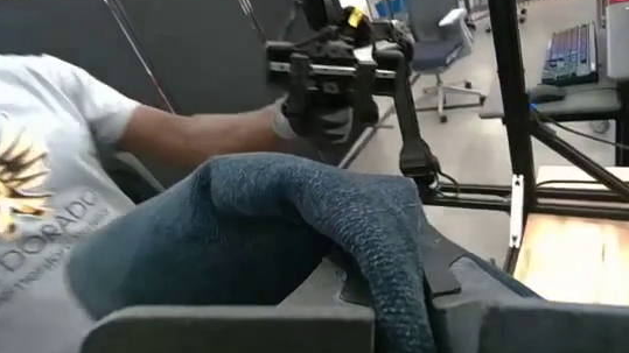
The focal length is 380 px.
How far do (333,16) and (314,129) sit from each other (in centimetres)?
17.1

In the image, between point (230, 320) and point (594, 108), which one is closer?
point (230, 320)

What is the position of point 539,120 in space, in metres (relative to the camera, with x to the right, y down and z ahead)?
(0.435, -0.108, 0.699)

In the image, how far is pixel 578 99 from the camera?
990 mm

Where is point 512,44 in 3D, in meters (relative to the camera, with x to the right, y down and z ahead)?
(0.339, -0.225, 0.616)

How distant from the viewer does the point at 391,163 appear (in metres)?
2.636

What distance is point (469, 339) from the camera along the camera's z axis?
44 mm

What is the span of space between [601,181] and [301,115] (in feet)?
1.944

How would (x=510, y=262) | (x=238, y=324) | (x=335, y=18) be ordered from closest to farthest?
1. (x=238, y=324)
2. (x=335, y=18)
3. (x=510, y=262)

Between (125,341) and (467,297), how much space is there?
0.157 feet

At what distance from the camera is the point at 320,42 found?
1.688 ft

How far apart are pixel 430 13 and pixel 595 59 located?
84.85 inches

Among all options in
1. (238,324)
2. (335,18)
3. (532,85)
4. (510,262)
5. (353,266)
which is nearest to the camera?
(238,324)

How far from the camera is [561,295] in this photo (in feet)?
2.117

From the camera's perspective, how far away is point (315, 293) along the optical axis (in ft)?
0.207

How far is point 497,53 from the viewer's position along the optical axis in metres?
0.638

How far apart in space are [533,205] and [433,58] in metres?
2.263

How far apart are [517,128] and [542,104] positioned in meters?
0.443

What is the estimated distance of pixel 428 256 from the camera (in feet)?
0.249

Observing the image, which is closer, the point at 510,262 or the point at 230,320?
the point at 230,320

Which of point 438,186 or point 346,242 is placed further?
point 438,186

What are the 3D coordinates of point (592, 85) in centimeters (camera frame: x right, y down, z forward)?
(79.3, -25.9, 101.7)

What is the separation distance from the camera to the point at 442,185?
0.974m
